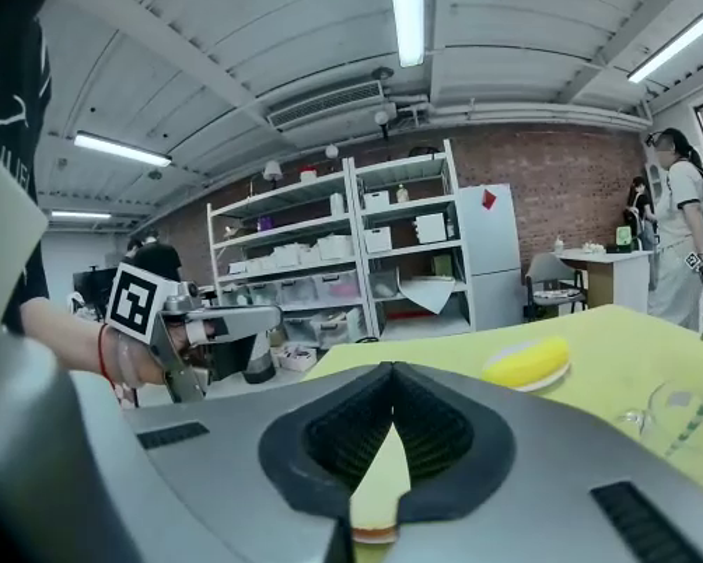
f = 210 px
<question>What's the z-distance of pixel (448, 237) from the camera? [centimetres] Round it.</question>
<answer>183 centimetres or so.</answer>
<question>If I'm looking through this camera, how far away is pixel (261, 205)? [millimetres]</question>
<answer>Somewhere near 2512 millimetres.</answer>
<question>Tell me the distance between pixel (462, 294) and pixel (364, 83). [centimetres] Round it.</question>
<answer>Estimated: 238 centimetres.</answer>
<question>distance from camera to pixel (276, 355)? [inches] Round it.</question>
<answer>I'd say 89 inches.</answer>
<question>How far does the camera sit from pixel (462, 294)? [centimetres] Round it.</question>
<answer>Pixel (462, 294) sits about 206 centimetres away.</answer>
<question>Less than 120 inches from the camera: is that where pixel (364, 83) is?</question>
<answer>yes</answer>
